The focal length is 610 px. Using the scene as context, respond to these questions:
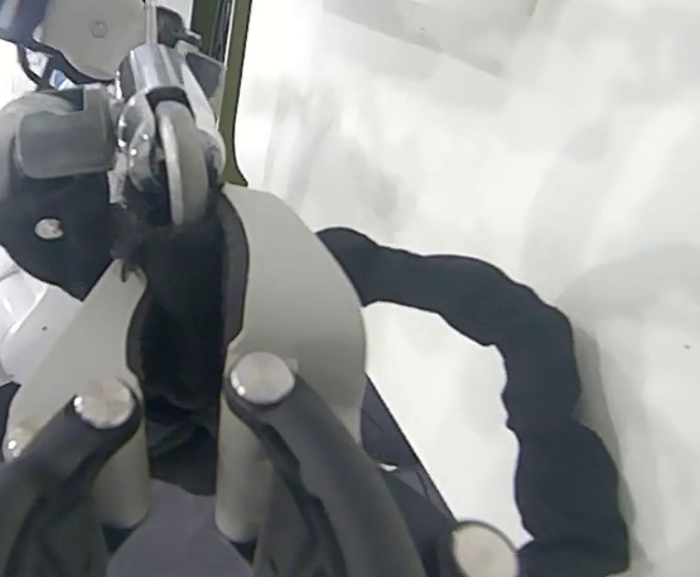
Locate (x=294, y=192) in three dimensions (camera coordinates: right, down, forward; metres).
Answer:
(-0.044, -0.079, 0.503)

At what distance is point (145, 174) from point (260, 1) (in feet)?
1.834

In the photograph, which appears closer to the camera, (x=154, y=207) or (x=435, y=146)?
(x=154, y=207)

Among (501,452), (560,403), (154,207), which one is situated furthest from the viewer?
(501,452)

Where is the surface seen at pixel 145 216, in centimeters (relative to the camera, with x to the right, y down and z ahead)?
(-3.7, -1.3, 10.7)

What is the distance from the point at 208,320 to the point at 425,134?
0.243 m

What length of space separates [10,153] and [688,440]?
20.3 centimetres

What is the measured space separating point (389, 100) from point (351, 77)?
0.058 m

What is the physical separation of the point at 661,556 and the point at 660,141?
127 mm

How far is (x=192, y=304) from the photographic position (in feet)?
0.368

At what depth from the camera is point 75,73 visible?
314 mm

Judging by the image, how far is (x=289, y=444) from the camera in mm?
81

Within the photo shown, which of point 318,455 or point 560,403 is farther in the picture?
point 560,403

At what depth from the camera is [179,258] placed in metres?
0.108

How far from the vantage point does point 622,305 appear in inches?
8.96

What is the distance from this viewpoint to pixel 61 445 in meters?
0.073

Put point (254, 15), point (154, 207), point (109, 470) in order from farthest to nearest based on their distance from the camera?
point (254, 15) > point (154, 207) > point (109, 470)

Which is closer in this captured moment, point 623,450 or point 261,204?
point 261,204

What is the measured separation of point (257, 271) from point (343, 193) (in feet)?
1.057

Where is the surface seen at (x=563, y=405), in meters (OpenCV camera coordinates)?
(0.070, 0.039, 0.230)

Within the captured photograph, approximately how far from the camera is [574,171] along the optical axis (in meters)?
0.245

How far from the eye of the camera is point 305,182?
483mm

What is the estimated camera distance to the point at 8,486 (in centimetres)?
6.7
